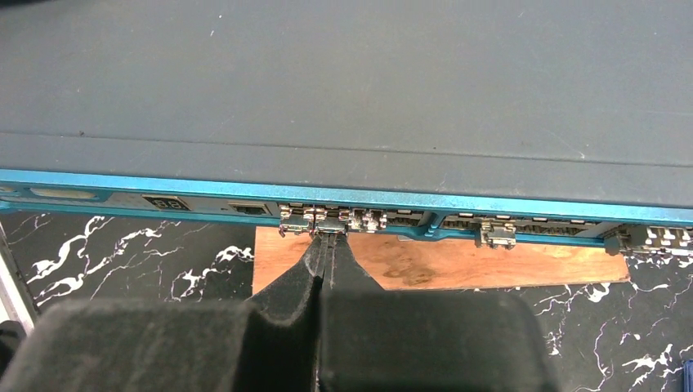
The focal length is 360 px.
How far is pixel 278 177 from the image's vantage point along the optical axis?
123 millimetres

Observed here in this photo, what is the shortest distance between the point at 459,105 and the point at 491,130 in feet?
0.049

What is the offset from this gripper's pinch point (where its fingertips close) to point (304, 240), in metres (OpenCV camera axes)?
(-0.043, 0.032, 0.275)

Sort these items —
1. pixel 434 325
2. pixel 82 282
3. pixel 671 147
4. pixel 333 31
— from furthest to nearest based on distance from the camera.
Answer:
pixel 82 282 → pixel 333 31 → pixel 671 147 → pixel 434 325

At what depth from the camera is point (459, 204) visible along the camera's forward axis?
0.385ft

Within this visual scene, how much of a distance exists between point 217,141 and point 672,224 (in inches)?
6.20

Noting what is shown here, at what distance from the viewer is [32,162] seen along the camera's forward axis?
131 mm

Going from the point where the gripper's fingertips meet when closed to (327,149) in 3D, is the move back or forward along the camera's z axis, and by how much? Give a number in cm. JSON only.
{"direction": "back", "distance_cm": 2.2}

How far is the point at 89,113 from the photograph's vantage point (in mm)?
139

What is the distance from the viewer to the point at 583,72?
137 millimetres

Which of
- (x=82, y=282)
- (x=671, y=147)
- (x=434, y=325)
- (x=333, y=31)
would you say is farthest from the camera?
(x=82, y=282)

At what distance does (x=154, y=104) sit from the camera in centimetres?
13.9

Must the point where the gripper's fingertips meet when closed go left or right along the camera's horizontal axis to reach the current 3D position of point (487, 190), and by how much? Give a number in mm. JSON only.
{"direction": "right", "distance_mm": 55}

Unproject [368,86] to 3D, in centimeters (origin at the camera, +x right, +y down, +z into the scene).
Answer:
(0.8, -4.4, 13.8)

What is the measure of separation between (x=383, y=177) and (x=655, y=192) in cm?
9.0

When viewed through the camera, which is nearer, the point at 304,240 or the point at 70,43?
the point at 70,43

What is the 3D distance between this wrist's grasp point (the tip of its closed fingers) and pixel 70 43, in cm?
14.3

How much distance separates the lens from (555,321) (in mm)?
400

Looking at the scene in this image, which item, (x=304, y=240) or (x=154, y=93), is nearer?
(x=154, y=93)

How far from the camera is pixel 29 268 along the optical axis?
42.5 centimetres

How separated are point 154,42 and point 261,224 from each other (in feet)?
0.303

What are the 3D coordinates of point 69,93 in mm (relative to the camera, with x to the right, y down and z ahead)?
(-113, -43, 143)

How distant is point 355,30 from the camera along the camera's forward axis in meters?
0.151

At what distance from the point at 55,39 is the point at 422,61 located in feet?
0.529

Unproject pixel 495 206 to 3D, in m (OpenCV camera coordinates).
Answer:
(0.049, 0.002, 0.116)

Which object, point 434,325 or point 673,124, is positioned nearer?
point 434,325

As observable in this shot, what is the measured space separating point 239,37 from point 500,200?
4.94 inches
